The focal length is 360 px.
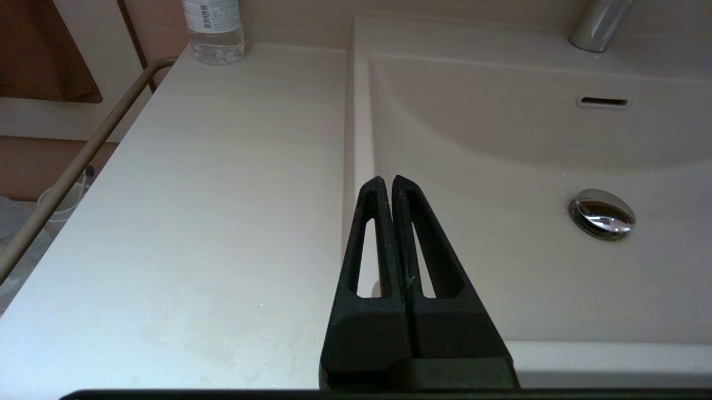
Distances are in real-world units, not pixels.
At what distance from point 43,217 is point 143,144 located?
10.6 cm

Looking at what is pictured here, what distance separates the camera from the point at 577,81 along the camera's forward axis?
0.420 m

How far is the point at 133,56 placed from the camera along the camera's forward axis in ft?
1.750

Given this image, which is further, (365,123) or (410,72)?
(410,72)

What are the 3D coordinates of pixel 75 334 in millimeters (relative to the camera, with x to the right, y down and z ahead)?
(-179, 82, 229)

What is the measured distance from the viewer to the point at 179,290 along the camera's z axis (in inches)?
10.04

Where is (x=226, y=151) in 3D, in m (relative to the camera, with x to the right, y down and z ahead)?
(-0.129, -0.055, 0.358)

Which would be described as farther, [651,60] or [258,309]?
[651,60]

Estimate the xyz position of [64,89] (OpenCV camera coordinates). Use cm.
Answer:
(-44.6, -18.0, 54.7)

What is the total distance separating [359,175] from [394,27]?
0.955ft

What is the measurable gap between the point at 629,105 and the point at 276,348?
48.6 cm

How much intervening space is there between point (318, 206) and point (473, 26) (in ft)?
1.137

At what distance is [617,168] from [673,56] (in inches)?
6.16

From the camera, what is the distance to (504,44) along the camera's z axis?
445 millimetres

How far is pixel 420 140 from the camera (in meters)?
0.448

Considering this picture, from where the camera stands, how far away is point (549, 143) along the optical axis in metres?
0.461

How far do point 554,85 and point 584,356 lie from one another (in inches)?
13.57

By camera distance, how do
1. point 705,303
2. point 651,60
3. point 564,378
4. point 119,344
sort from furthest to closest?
point 651,60 > point 705,303 > point 119,344 > point 564,378

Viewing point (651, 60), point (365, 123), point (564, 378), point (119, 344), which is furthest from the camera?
point (651, 60)

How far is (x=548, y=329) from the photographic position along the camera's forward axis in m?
0.324

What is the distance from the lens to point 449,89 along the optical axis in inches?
16.75

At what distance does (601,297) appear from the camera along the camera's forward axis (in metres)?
0.353
